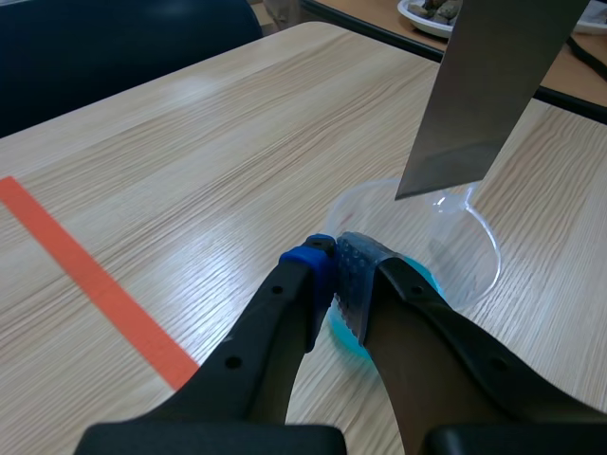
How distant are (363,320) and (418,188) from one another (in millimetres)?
72

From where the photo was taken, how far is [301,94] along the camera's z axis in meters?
0.46

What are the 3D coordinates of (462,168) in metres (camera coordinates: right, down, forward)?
(0.063, -0.027, 0.149)

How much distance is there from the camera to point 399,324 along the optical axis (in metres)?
0.09

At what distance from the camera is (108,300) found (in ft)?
0.85

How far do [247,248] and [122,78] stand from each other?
1.079ft

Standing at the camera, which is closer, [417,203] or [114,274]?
[417,203]

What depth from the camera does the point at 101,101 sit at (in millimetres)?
429

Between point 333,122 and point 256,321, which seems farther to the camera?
point 333,122

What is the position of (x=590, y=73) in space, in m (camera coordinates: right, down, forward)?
(0.422, -0.241, 0.549)

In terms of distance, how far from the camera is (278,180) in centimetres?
35.4

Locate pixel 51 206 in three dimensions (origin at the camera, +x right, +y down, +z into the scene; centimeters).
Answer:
(-21.9, -2.5, 31.6)

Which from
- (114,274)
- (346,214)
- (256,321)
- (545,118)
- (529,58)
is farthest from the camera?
(545,118)

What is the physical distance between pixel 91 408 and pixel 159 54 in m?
0.45

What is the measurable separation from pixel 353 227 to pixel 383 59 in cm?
41.0

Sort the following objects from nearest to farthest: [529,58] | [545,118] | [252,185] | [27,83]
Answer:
[529,58] < [252,185] < [27,83] < [545,118]

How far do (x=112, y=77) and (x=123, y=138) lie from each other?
134 millimetres

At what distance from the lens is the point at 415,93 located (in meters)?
0.48

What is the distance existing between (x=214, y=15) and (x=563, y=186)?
0.50m

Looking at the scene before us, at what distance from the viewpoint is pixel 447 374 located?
6.9 cm

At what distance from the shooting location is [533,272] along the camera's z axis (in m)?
0.30

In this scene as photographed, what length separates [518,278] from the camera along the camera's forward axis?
11.52 inches

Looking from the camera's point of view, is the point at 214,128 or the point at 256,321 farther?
the point at 214,128
